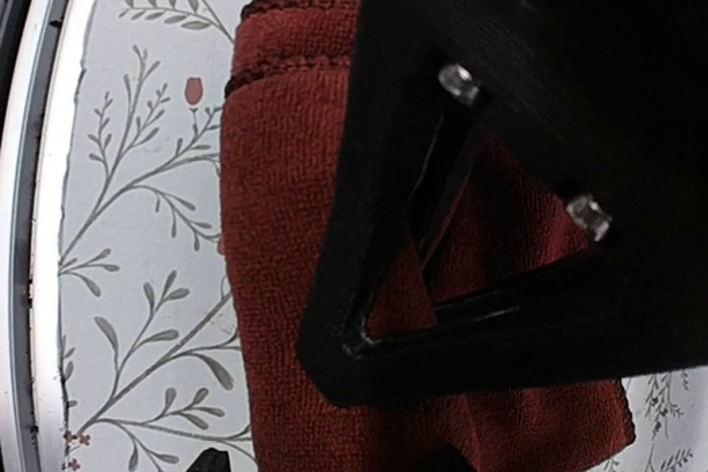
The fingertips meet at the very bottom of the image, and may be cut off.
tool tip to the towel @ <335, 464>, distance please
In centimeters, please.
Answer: 0.9 cm
